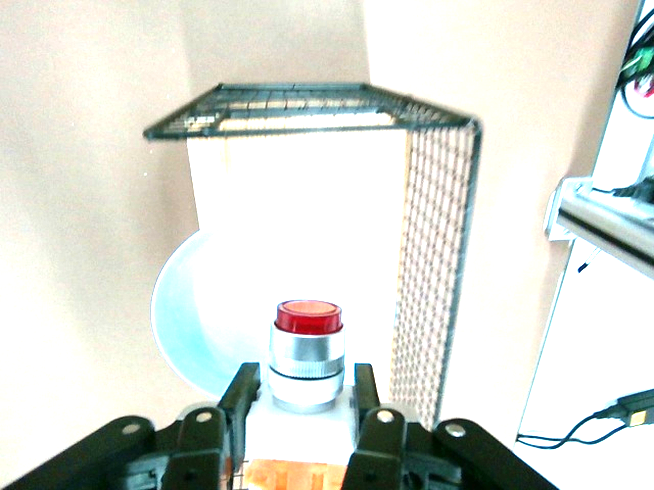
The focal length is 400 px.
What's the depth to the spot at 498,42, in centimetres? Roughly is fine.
40

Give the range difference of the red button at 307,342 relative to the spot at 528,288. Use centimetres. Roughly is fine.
-41

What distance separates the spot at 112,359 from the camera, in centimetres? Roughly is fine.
51

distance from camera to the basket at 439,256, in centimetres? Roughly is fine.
50

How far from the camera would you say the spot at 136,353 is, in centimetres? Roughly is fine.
51

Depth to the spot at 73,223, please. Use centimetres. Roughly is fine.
43

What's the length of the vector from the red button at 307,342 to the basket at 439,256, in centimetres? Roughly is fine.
40

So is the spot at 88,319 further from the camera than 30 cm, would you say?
yes

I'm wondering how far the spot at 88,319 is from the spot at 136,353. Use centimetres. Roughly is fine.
7

